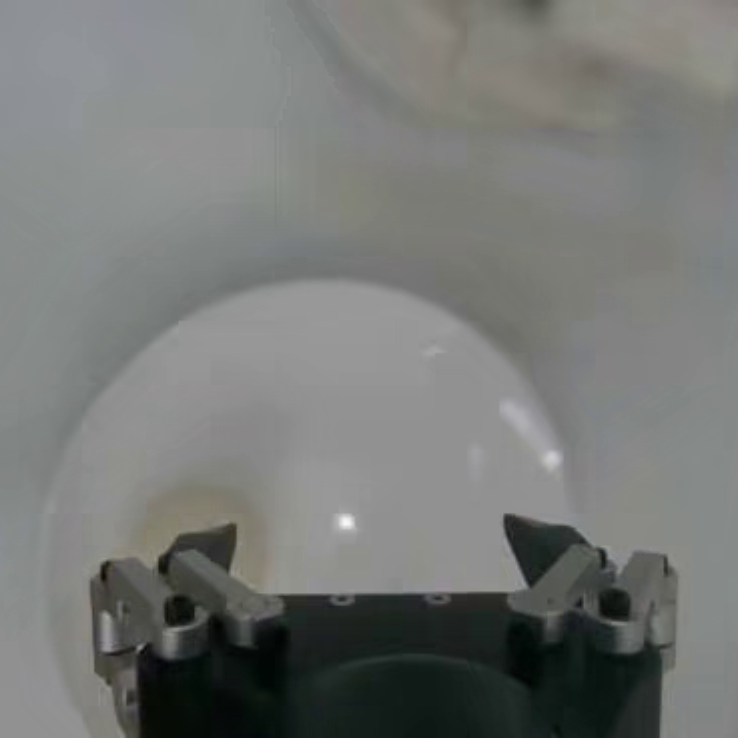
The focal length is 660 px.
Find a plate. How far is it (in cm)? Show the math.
Pixel: (321, 422)
Opposite edges: (55, 499), (538, 410)
Size in the image = sqrt((538 - 55)^2 + (499 - 410)^2) = 491 px
Actual size ≈ 28.4 cm
Distance = focal length * actual size / size in the image = 660 * 28.4 / 491 = 38.2 cm
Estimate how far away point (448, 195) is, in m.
0.41
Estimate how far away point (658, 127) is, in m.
0.45
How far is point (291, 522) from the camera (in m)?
0.39
